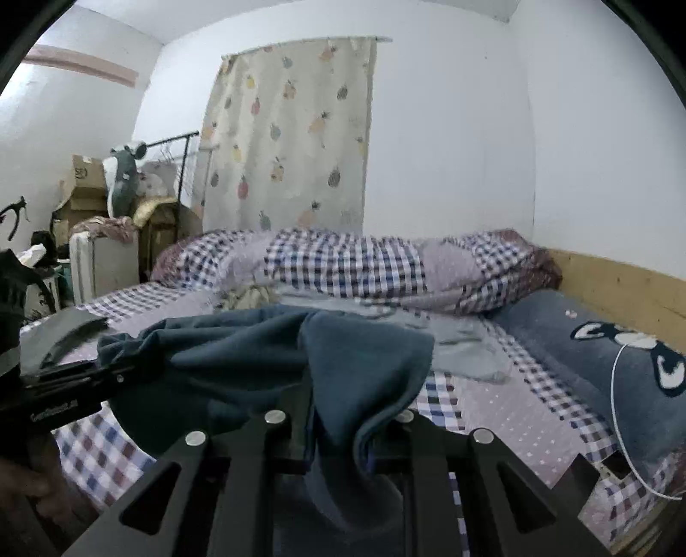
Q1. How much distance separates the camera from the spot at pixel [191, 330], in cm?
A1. Its depth is about 17.1 centimeters.

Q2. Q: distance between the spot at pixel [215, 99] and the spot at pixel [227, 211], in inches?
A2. It's about 36.7 inches.

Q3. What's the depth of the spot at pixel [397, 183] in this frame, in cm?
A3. I'd estimate 136.3 centimeters.

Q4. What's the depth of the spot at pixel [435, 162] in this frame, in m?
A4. The spot at pixel [435, 162] sits about 1.294 meters away.

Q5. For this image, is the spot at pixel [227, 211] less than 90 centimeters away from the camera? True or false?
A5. False

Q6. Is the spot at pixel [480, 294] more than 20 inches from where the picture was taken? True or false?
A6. True

